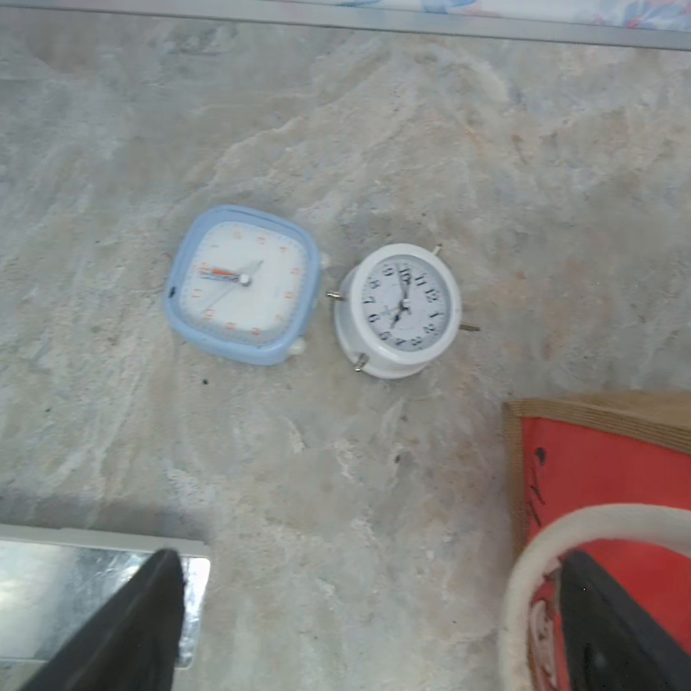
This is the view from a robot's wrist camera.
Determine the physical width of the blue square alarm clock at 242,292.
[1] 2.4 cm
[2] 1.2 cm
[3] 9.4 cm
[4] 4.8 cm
[3]
